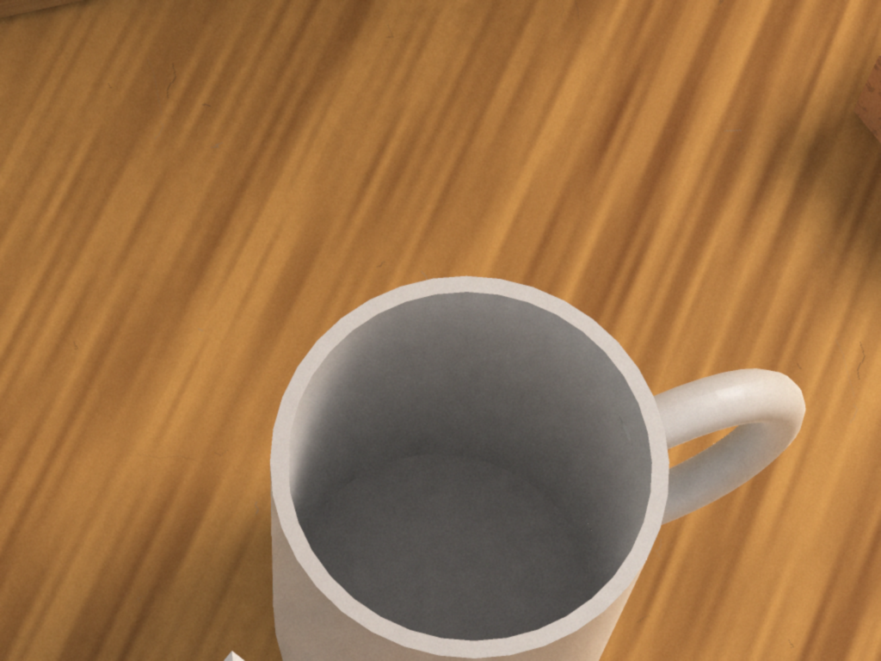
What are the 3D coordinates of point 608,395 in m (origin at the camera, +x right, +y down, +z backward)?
(0.030, 0.012, -0.478)

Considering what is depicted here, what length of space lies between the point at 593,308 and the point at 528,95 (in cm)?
5.2

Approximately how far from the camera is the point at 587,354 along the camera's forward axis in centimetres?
47.3

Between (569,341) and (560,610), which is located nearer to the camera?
(569,341)

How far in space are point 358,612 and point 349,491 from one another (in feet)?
0.349

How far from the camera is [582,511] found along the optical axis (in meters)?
0.536

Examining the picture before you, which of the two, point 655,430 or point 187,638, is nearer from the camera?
point 655,430

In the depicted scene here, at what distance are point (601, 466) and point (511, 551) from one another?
1.99 inches

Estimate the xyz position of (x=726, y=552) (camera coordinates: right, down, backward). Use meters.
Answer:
(0.060, 0.047, -0.556)

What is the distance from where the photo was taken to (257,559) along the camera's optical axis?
0.550m

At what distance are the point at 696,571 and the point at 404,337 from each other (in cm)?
10.4

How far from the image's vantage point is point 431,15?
0.596 metres

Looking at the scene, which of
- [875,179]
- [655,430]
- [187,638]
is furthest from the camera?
[875,179]

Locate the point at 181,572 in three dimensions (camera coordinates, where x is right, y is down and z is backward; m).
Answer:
(-0.054, 0.050, -0.548)

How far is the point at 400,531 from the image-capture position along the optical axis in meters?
0.549

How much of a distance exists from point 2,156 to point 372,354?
13.3 cm

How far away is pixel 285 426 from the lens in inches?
17.99

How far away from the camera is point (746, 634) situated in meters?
0.550

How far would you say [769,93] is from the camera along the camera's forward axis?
594mm

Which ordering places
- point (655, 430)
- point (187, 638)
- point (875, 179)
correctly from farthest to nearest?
point (875, 179) → point (187, 638) → point (655, 430)

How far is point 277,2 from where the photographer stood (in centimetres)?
59.5
